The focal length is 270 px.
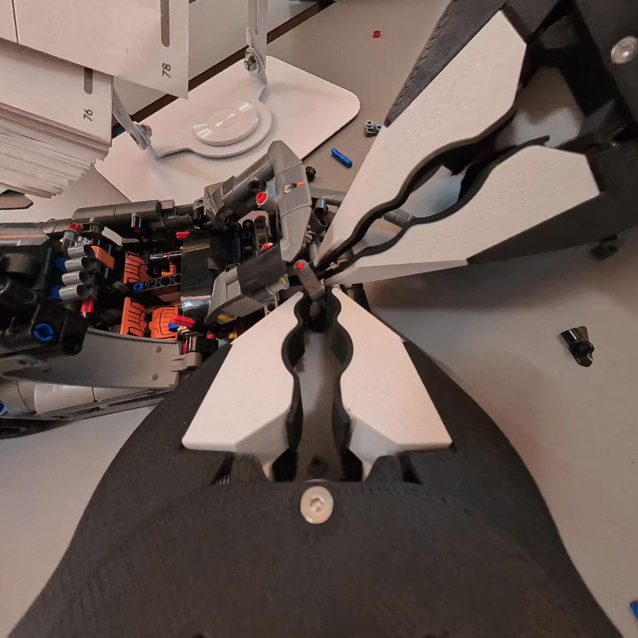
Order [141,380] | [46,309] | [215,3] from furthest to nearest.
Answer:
[215,3] > [141,380] > [46,309]

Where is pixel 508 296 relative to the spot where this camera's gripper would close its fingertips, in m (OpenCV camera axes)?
(0.125, 0.000, 0.025)

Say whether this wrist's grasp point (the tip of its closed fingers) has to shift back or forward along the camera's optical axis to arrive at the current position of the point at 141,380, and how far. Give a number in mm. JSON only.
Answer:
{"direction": "back", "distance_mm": 32}

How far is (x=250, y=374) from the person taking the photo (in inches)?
3.21

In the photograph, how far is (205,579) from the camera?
0.041 meters

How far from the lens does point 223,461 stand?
0.060m

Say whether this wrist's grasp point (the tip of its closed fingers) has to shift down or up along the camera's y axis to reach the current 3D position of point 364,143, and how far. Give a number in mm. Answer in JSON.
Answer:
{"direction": "up", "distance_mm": 144}

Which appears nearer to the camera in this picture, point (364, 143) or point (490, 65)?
point (490, 65)

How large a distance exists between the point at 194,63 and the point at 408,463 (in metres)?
0.455

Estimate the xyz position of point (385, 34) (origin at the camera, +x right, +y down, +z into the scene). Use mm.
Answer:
(78, -332, 312)

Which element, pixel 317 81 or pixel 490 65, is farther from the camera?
pixel 317 81

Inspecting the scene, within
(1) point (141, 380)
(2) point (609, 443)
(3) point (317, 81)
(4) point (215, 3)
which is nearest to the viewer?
(1) point (141, 380)

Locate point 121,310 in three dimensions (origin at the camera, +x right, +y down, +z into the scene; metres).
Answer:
(-0.111, -0.005, 0.150)

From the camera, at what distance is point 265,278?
0.356ft

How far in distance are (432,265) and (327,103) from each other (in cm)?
24.8

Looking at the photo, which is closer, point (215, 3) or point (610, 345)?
point (610, 345)

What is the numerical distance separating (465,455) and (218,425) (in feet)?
0.194

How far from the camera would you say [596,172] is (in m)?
0.084

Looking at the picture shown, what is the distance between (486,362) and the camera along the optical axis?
0.162 metres

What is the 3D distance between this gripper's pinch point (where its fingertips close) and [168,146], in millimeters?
222

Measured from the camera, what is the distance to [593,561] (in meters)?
0.123

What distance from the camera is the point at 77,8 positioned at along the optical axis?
79 millimetres

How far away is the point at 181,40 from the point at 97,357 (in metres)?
0.119

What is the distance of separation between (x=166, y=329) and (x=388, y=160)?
140mm

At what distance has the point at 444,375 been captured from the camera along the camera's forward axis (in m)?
0.082

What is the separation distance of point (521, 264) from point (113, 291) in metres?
0.256

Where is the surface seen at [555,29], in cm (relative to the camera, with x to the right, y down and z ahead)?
(6.8, -8.3, 7.6)
